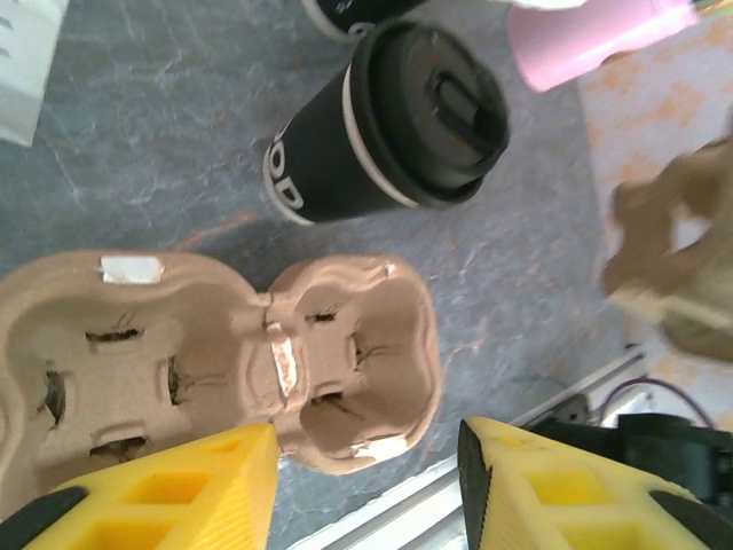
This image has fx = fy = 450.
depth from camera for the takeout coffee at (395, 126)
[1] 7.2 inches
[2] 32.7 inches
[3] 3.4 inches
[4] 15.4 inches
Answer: [1]
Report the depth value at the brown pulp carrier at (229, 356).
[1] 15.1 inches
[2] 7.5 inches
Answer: [2]
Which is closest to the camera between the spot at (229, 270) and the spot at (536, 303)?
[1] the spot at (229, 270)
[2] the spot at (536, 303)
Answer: [1]
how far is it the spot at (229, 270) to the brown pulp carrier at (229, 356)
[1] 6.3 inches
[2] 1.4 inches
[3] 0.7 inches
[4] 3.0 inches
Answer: [2]
